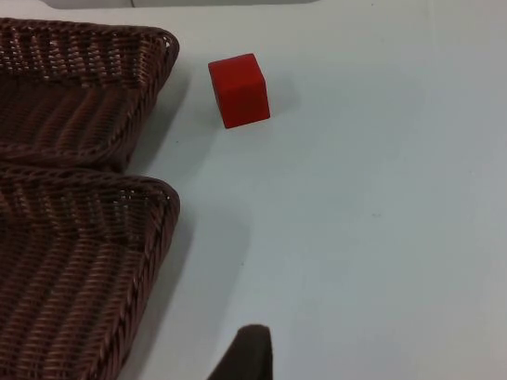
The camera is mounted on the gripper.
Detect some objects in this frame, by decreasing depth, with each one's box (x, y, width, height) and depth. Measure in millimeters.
1. brown wicker basket: [0, 19, 179, 153]; 617 mm
2. red cube: [208, 54, 62, 74]; 552 mm

